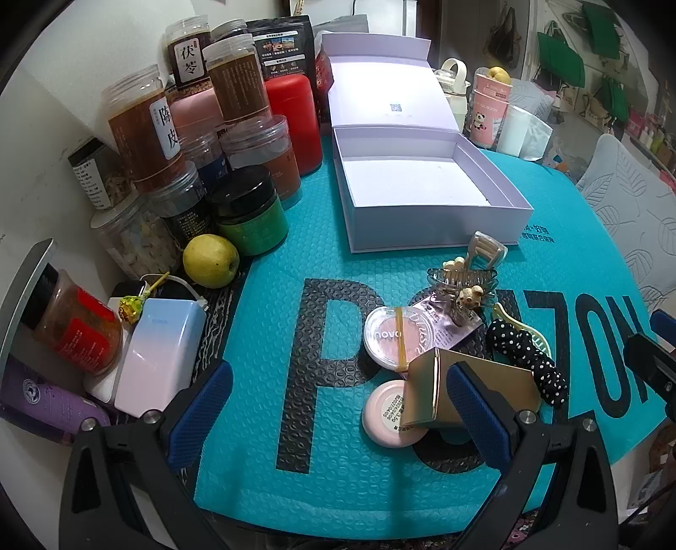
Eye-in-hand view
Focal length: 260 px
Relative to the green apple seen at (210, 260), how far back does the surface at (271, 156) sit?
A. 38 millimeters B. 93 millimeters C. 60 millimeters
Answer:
A.
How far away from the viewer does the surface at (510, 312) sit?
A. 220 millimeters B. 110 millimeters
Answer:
A.
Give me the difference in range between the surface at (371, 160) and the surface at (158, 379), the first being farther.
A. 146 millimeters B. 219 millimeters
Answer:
B.
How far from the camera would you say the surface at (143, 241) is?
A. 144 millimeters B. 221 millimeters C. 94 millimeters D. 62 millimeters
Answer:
B.
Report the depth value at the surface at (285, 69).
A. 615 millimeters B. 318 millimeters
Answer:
B.
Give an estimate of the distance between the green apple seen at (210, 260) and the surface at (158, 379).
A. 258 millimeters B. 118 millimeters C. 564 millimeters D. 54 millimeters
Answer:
B.
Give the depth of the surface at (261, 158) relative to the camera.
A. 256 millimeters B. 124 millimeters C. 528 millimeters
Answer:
A.
